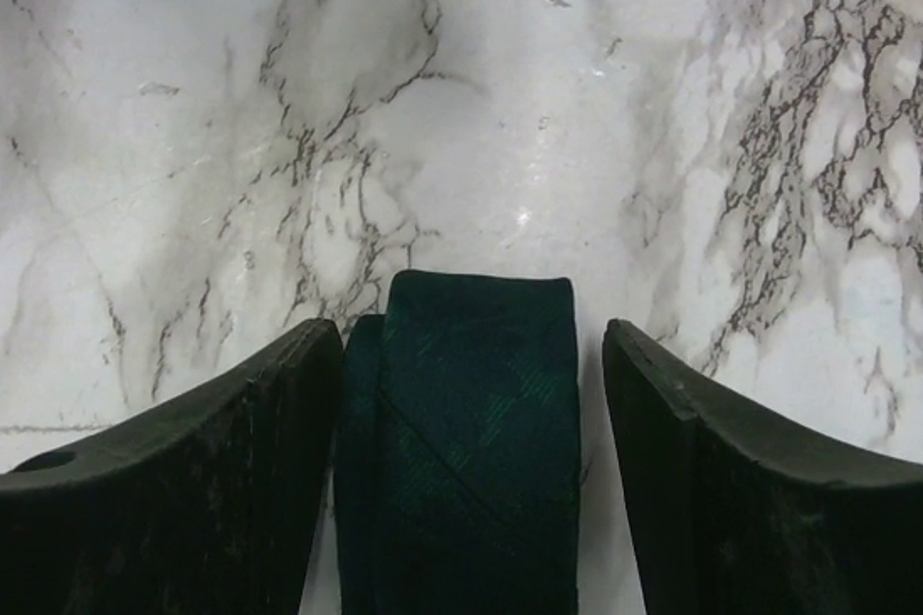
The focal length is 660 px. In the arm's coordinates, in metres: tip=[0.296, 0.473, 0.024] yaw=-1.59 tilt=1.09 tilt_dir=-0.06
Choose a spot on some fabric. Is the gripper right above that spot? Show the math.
Fabric: pixel (458, 439)
Spot straight below the gripper: (468, 338)
Error right in the image ≈ -0.003 m
Error up in the image ≈ -0.020 m
Image right, in the arm's axes = (cos(yaw), sin(yaw)) = (cos(-1.59), sin(-1.59)) = (-0.019, -1.000)
Image up, in the arm's axes = (-sin(yaw), cos(yaw)) = (1.000, -0.019)
Move = error right × image right + error up × image up = -0.003 × (-0.019, -1.000) + (-0.020) × (1.000, -0.019) = (-0.020, 0.003) m
Goal = tip + move = (0.296, 0.473) + (-0.020, 0.003) = (0.276, 0.476) m
Length of the move = √((-0.020)² + 0.003²) = 0.02022 m
Lined up (within 0.02 m)? 0.02022 ≥ 0.02, so no
